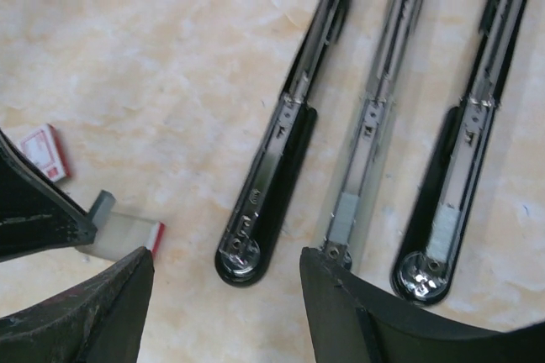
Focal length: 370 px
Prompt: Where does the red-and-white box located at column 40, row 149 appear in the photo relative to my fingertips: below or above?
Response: Above.

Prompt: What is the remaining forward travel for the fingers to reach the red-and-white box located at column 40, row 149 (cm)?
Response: 18.9 cm.

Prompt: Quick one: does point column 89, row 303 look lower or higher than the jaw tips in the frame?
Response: Lower.

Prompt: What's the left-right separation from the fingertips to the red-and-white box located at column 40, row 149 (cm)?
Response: Left 18.9 cm.

